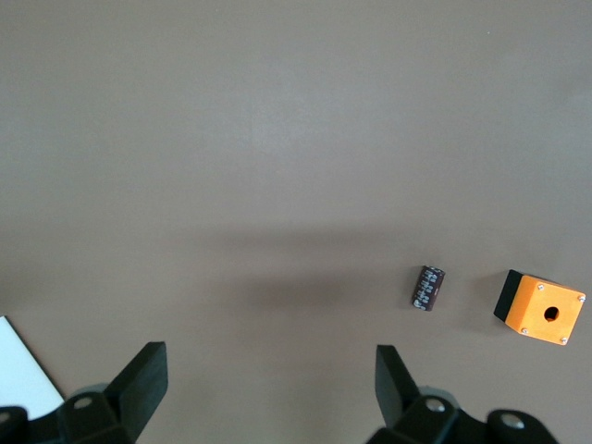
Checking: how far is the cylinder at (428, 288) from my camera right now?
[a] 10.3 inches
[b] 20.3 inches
b
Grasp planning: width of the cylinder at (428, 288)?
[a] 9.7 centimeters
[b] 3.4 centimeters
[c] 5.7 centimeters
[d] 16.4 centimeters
b
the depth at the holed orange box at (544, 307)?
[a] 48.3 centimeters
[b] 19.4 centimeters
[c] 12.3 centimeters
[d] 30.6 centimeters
a
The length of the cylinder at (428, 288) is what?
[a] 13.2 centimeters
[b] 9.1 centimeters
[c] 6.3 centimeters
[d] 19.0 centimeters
c
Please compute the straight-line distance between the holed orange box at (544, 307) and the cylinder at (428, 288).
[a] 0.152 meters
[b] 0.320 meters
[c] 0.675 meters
a
